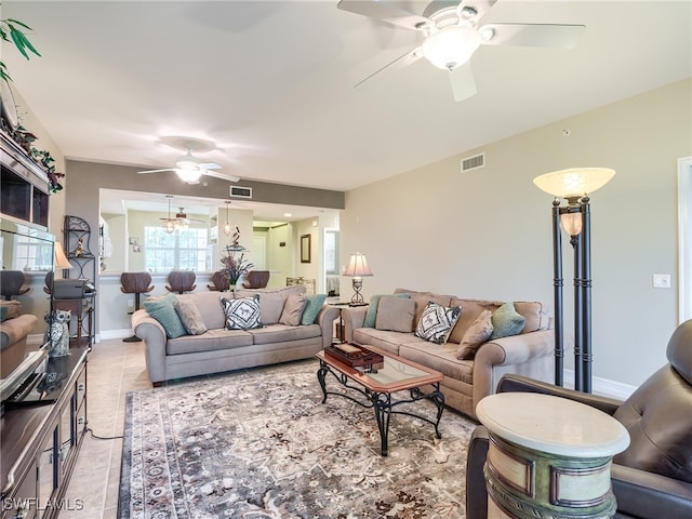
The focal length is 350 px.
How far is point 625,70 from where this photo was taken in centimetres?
271

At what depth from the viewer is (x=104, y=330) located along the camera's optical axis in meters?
5.52

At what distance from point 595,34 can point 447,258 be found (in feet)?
10.0

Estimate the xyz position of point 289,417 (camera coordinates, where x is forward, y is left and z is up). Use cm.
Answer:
(276, 45, -125)

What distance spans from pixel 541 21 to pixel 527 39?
1.72ft

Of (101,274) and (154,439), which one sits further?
(101,274)

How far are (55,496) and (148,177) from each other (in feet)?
15.9

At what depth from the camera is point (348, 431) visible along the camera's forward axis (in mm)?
2529

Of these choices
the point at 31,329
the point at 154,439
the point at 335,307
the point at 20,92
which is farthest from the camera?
the point at 335,307

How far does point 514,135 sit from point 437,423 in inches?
130

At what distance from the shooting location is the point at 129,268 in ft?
31.9

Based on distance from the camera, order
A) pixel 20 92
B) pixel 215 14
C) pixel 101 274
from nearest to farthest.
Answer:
1. pixel 215 14
2. pixel 20 92
3. pixel 101 274

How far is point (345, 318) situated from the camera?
423cm

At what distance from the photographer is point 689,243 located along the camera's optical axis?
2855 millimetres

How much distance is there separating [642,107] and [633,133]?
0.22 metres

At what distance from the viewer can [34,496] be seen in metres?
1.30

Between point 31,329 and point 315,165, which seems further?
point 315,165

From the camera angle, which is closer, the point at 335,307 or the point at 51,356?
the point at 51,356

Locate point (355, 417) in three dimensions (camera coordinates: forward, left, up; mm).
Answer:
(2750, -72, -1243)

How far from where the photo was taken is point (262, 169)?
555 centimetres

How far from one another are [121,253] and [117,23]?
8675 mm

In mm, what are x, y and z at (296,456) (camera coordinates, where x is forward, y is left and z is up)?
(2225, 312, -1253)

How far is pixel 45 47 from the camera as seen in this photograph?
233cm
